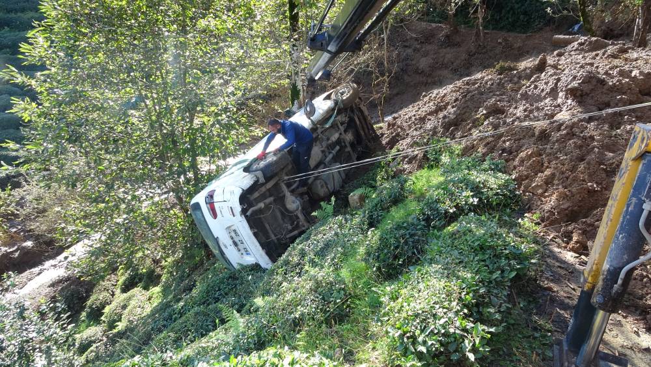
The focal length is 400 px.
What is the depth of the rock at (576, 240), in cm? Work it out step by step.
Endpoints: (581, 231), (573, 252)
Real span ≈ 24.0 cm
Span in the image = √((581 − 573)² + (252 − 231)²) = 22 px
Distance = focal length × real span / span in the image = 400 × 24.0 / 22 = 436.4 cm
